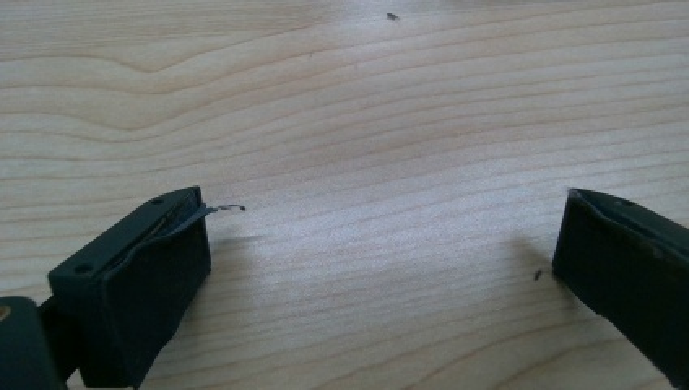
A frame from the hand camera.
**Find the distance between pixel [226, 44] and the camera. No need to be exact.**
roughly 14 cm

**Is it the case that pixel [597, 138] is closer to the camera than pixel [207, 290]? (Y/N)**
N

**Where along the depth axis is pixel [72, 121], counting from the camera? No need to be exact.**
roughly 12 cm

